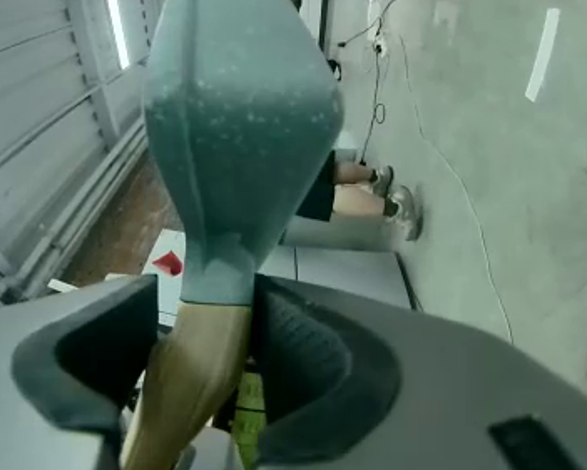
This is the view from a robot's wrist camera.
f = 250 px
i need the depth for the spot at pixel (132,166)
(Unit: meters) No need to be exact.
About 2.6 m from the camera.
which one closer to camera, the spot at pixel (407,141) or the spot at pixel (69,181)?
It's the spot at pixel (407,141).
What's the range from the camera to the spot at pixel (72,86), in meters? No need to be exact.
I'd say 1.6 m.
